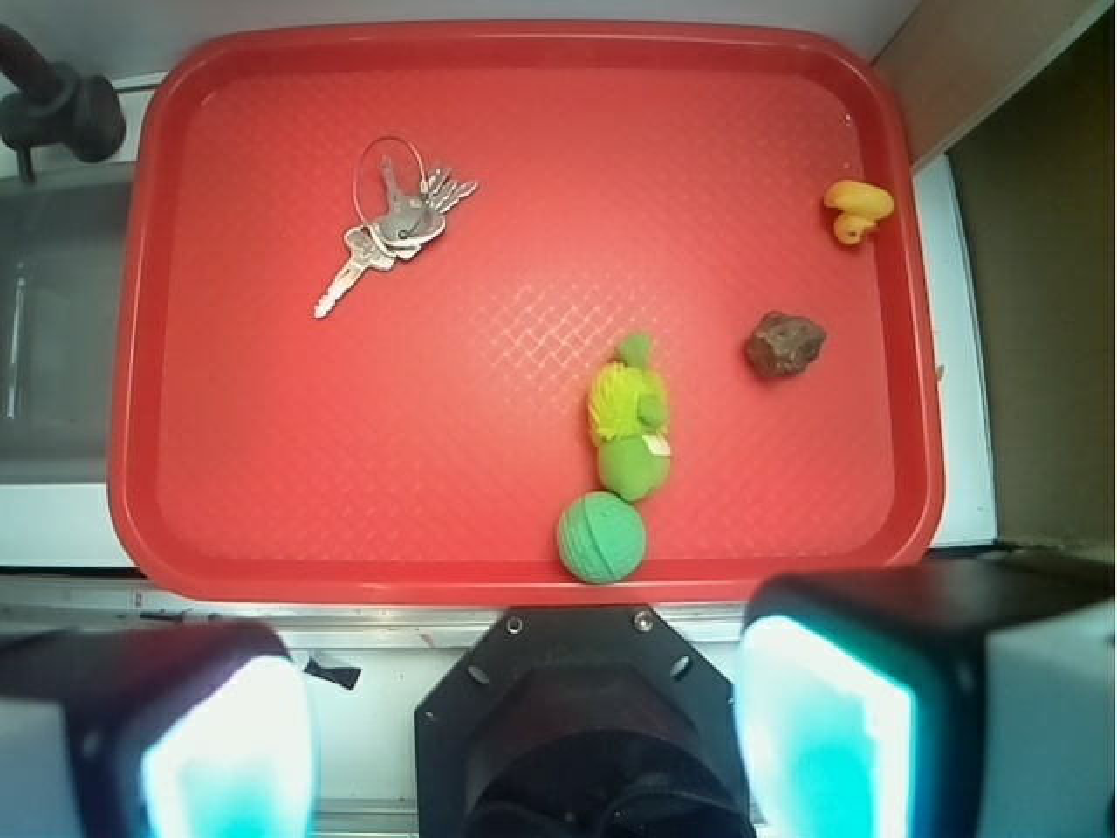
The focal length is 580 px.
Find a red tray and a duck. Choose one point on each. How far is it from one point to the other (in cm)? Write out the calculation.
Red tray: at (192, 315), depth ~ 29.2 cm
Duck: at (854, 210), depth ~ 28.7 cm
Difference across the image ~ 34.7 cm
Depth difference = 29.2 - 28.7 = 0.5 cm
Total distance = sqrt(difference across the image**2 + depth difference**2) = sqrt(34.7**2 + 0.5**2) = 34.7 cm
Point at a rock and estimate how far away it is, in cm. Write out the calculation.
Pixel: (786, 344)
Edge pixels: (762, 378), (803, 316)
Size in the image = sqrt((803 - 762)**2 + (378 - 316)**2) = 74 px
Actual size ~ 3.6 cm
Depth = focal length * actual size / size in the image = 580 * 3.6 / 74 = 28.2 cm
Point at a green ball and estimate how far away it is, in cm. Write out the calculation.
Pixel: (599, 536)
Edge pixels: (601, 493), (601, 583)
Size in the image = 583 - 493 = 90 px
Actual size ~ 4.0 cm
Depth = focal length * actual size / size in the image = 580 * 4.0 / 90 = 25.8 cm
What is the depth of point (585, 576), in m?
0.257
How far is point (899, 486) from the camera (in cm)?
29.1
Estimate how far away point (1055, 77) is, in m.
0.237
